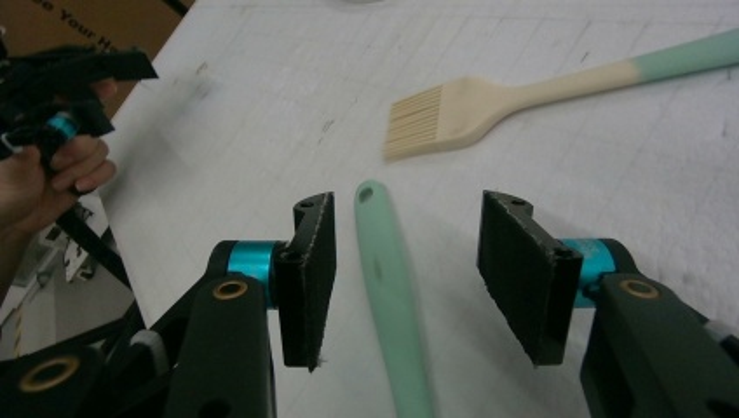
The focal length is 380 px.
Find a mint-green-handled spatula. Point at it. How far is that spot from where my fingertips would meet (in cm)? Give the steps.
Where the fingertips would meet: pixel (400, 230), depth ≈ 11.2 cm
Mint-green-handled spatula: pixel (389, 288), depth ≈ 14.2 cm
Forward = object depth - fingertip depth = 14.2 - 11.2 = 3.0 cm
Right of the fingertips ≈ -0.2 cm
Down from the fingertips ≈ 2.4 cm
Distance = √(forward² + right² + down²) = √(3.0² + (-0.2)² + 2.4²) = 3.8 cm
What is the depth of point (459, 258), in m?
0.134
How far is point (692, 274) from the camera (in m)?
0.096
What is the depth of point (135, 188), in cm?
34.5
